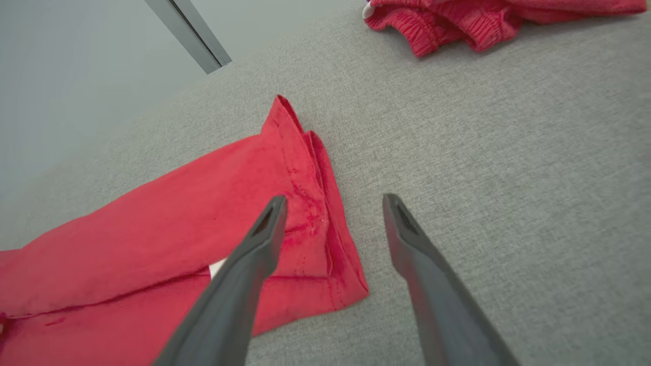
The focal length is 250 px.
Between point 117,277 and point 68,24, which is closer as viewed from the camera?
point 117,277

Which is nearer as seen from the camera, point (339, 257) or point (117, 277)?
point (339, 257)

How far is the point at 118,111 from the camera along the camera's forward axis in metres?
0.66

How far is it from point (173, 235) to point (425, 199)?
6.25 inches

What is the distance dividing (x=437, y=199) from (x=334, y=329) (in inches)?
3.36

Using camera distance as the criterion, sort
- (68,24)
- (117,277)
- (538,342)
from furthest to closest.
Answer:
(68,24) > (117,277) > (538,342)

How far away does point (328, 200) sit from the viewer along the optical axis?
0.15 m

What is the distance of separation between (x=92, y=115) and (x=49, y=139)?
177mm

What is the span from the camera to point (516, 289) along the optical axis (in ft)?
0.35

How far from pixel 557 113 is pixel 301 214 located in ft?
0.51

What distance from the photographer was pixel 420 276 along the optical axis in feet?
0.23

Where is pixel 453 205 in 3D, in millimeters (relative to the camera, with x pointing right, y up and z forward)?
(68, -13, 132)

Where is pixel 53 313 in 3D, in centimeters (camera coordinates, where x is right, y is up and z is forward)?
(-20.4, -10.0, 17.6)

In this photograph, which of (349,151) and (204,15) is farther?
(204,15)

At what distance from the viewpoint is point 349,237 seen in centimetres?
13.7

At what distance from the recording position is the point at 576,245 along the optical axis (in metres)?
0.11

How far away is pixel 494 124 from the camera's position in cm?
14.6

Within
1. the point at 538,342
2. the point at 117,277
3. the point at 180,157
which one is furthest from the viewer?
the point at 180,157

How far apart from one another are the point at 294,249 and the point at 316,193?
1.26 inches

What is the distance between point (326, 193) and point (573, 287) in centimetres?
12.1

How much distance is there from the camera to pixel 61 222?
0.850ft

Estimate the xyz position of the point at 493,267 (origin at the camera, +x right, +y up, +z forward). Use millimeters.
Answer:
(77, -39, 113)

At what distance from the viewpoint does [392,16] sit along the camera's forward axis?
0.660ft
